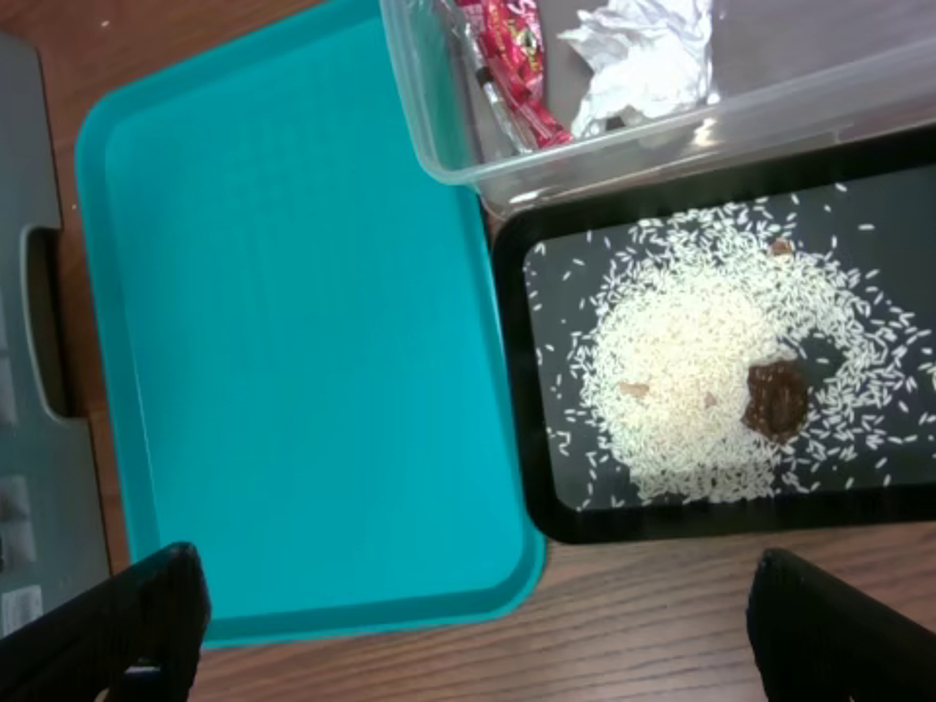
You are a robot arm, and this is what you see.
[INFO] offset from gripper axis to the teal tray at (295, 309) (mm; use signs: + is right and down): (-126, 86)
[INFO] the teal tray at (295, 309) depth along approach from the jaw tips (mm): 337
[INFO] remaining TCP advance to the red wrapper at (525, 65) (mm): 343
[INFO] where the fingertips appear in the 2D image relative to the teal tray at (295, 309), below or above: below
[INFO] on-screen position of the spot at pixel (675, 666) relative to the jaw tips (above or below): below
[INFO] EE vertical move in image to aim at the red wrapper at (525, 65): up
